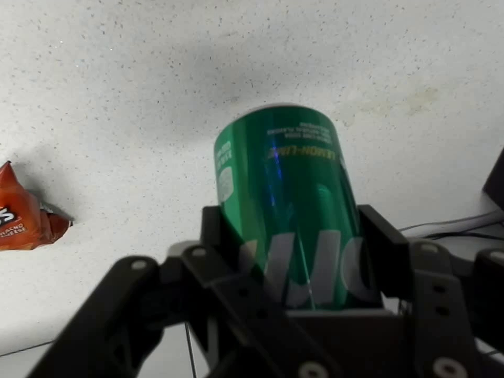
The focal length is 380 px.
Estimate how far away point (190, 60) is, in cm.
36.8
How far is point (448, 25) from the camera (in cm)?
40.2
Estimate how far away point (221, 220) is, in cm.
15.2
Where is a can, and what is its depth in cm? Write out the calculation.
Pixel: (287, 168)
Edge pixels: (231, 230), (353, 196)
Size in pixels = √((353 − 231)² + (230 − 196)²) = 127 px
Real size ≈ 4.8 cm
Depth = focal length × real size ÷ size in pixels = 380 × 4.8 ÷ 127 = 14.4 cm
